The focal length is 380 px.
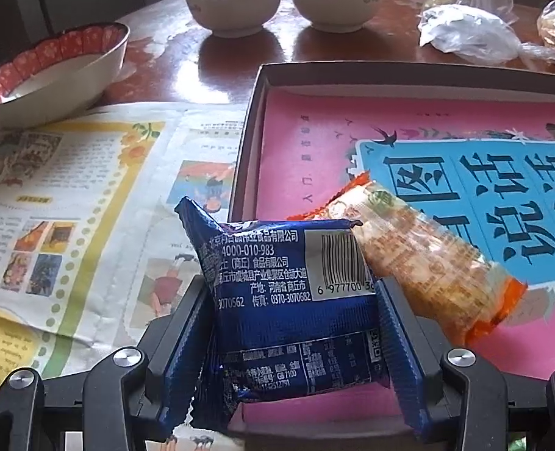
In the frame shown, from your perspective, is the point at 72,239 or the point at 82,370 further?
the point at 72,239

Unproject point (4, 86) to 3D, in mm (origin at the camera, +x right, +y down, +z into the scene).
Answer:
(-291, -135, 300)

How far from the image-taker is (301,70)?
0.245 meters

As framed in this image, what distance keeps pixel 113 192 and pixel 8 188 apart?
0.102 meters

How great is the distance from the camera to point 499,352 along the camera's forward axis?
0.433ft

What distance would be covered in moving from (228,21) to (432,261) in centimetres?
34.1

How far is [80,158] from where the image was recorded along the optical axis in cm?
25.5

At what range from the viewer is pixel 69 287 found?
0.177m

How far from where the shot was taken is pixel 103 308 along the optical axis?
0.170 metres

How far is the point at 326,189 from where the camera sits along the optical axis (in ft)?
0.657

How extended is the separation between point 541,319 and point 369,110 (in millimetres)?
174

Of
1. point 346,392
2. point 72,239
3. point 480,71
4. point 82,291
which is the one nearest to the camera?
point 346,392

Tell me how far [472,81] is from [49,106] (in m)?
0.338

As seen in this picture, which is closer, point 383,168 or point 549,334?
point 549,334

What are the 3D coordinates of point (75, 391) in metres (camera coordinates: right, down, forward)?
(-0.046, 0.039, 0.072)

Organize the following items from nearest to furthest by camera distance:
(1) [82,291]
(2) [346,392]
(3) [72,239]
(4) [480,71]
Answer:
(2) [346,392]
(1) [82,291]
(3) [72,239]
(4) [480,71]

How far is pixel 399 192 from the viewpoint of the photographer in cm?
19.6

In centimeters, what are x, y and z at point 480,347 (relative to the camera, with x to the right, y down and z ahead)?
(8.3, 5.3, 13.5)

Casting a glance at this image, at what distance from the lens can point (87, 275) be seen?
0.182m

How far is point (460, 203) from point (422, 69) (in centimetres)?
11.5

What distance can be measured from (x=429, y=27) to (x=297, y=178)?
0.820 ft

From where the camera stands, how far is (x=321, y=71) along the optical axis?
24.5cm

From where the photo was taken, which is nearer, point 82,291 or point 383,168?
point 82,291
